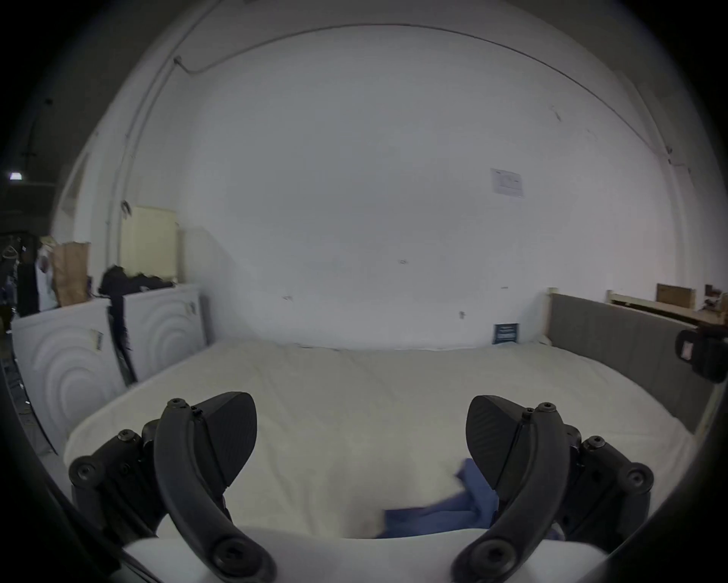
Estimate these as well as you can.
3D distance between point x=382, y=281 and point x=414, y=278 - 7 in.
point x=421, y=223 to point x=439, y=113 dist - 30 in.
point x=382, y=281 depth estimate - 45 in.
range to point x=414, y=278 - 44 in.
measured depth of point x=515, y=202 - 40 in.
depth of point x=421, y=223 - 43 in.
